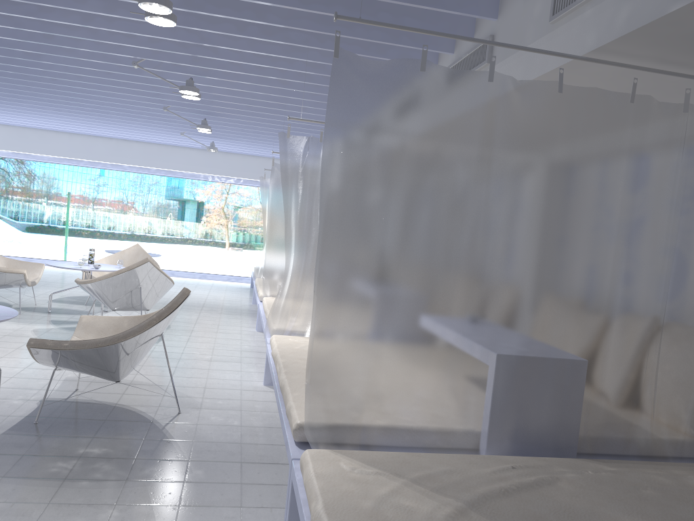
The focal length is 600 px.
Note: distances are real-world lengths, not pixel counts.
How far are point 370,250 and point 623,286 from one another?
1083 millimetres

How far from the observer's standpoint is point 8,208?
40.6ft

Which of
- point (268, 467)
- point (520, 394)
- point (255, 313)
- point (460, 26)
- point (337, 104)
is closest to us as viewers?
point (337, 104)

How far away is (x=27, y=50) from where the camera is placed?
17.0 ft

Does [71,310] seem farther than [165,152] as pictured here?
No

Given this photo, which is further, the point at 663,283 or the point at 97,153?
the point at 97,153

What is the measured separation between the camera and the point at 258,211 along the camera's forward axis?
13275mm

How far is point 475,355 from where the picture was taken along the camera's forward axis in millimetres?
2426

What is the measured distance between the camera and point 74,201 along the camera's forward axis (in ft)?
41.3

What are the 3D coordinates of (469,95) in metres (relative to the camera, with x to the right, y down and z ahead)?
(0.48, -0.64, 2.34)

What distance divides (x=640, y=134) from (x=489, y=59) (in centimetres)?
120

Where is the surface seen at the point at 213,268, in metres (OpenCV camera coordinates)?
(-2.92, 0.19, 13.19)

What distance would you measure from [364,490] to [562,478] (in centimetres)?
73

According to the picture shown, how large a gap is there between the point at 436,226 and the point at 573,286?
64cm

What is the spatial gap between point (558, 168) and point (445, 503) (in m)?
1.37

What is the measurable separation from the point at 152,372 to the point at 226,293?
5301 millimetres

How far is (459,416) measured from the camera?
2.39 metres

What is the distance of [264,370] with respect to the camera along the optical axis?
444 cm

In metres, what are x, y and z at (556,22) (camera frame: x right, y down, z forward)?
(0.94, -1.07, 2.69)

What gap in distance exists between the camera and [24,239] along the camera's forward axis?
12478mm

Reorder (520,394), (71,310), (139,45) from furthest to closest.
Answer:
(71,310) > (139,45) > (520,394)

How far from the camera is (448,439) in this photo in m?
2.41

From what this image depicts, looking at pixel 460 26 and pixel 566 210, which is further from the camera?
pixel 460 26
